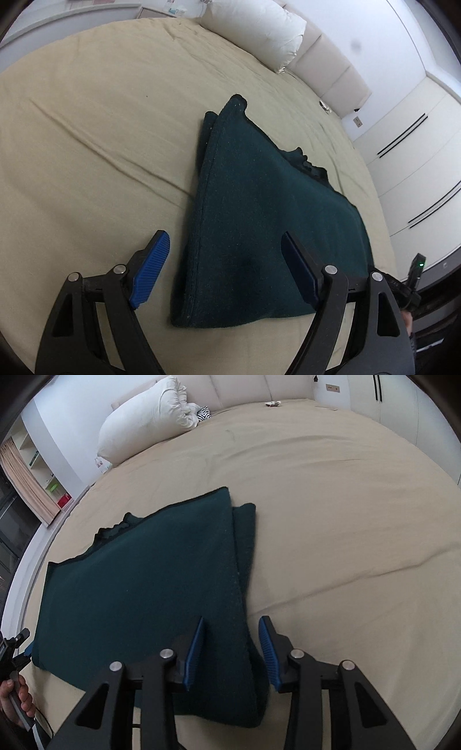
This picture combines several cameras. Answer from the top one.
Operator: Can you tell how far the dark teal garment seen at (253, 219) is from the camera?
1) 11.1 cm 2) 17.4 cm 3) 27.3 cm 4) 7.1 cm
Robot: 2
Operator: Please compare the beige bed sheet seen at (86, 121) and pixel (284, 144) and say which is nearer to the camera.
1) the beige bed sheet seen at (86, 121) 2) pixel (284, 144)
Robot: 1
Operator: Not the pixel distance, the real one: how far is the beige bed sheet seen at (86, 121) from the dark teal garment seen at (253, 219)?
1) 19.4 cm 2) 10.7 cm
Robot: 1
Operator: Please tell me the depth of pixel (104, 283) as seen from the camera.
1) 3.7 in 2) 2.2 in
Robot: 2
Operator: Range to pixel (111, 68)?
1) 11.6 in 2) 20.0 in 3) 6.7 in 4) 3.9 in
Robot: 3
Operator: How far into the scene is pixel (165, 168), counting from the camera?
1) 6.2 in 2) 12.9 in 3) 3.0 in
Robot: 1
